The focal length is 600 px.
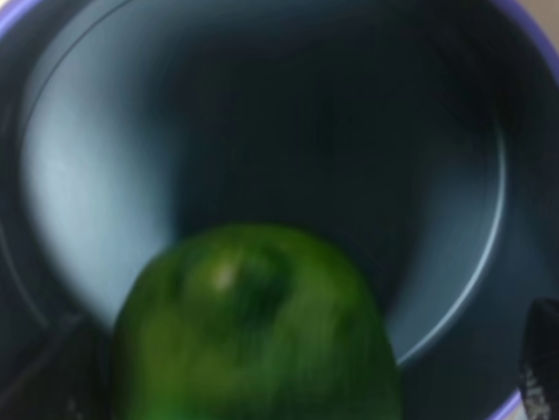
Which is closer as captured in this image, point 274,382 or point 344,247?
point 274,382

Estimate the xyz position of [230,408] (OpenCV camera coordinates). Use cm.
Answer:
(-0.9, 3.4, 10.5)

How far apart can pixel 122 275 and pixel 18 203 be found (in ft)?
0.105

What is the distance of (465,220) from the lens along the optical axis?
6.73 inches

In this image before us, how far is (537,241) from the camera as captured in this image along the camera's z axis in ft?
0.509

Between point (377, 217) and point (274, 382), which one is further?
point (377, 217)

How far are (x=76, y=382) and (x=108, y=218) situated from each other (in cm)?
5.3

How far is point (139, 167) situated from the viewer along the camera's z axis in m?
0.154

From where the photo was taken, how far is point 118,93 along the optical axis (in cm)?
14.4

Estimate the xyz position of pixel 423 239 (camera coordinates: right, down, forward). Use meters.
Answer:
(0.042, 0.008, 0.173)

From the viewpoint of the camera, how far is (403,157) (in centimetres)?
16.2

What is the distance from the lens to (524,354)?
0.405 feet

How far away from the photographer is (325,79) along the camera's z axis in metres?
0.152

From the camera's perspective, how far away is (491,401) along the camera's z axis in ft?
0.495

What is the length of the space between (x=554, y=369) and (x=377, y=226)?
69 millimetres

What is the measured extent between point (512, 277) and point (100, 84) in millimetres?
117

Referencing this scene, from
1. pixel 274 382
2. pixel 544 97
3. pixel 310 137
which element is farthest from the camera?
pixel 310 137

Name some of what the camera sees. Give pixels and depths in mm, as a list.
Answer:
- fruit (255, 340): 107 mm
